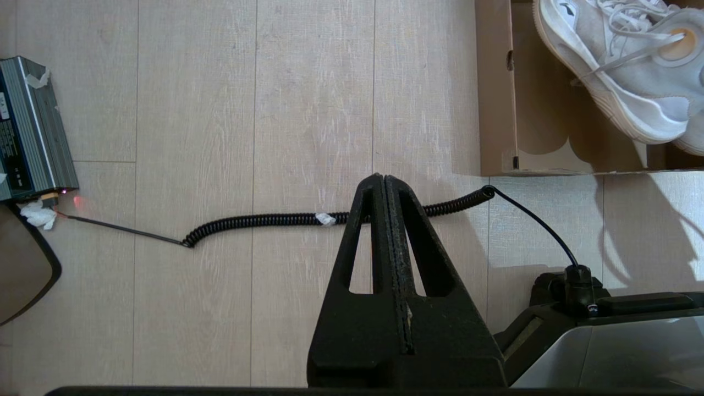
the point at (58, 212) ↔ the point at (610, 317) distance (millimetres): 834
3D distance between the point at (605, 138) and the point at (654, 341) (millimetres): 382
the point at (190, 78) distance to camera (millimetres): 623
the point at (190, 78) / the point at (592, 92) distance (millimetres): 635
